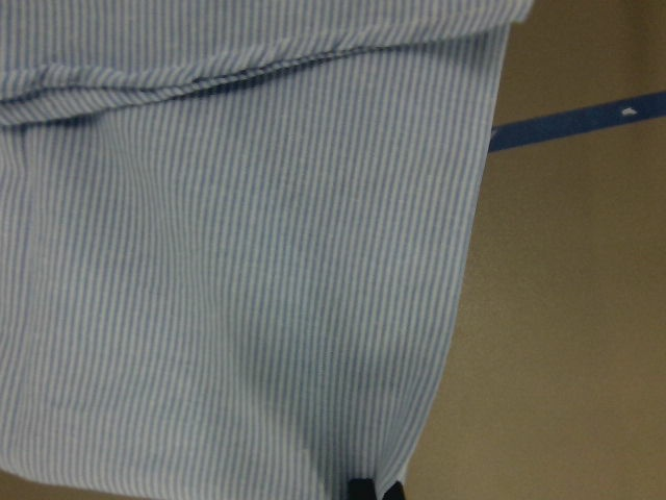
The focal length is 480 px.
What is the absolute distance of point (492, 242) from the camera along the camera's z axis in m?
0.199

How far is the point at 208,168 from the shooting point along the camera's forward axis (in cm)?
17.0

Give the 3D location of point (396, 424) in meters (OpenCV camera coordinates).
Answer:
(0.023, 0.063, 0.173)

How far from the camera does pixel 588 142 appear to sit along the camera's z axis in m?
0.185

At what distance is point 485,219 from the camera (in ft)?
0.638

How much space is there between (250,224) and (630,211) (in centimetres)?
15.4

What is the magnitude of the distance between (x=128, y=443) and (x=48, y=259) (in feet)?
0.247

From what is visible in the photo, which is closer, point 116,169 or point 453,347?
point 116,169

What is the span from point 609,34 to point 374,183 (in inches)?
3.93

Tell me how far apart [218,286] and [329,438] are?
0.226 feet

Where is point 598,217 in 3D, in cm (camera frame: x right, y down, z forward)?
(10.9, -1.3, 19.8)

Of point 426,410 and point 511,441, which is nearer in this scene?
point 426,410

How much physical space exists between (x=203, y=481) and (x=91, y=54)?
0.525 feet

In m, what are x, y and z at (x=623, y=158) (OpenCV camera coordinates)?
(0.114, -0.035, 0.189)

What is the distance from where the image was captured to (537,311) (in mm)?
213

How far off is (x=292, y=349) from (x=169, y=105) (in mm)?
97

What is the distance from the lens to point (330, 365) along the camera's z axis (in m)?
0.176

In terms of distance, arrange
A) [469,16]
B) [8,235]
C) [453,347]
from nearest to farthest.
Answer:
[469,16], [8,235], [453,347]

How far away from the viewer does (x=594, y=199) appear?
0.194 m

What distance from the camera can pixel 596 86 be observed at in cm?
17.8

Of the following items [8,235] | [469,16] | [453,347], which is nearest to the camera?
[469,16]

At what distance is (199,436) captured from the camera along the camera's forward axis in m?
0.183
